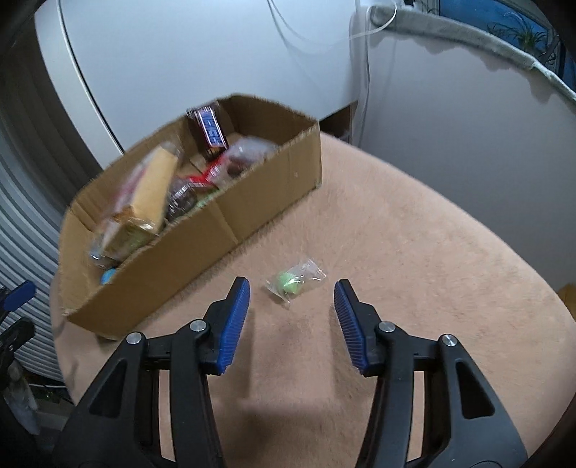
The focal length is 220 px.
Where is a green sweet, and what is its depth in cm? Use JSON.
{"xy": [295, 283], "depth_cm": 15.3}
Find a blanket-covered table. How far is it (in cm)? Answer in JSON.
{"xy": [413, 252], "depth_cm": 15.4}
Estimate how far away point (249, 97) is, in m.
0.218
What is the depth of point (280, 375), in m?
0.119
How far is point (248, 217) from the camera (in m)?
0.163
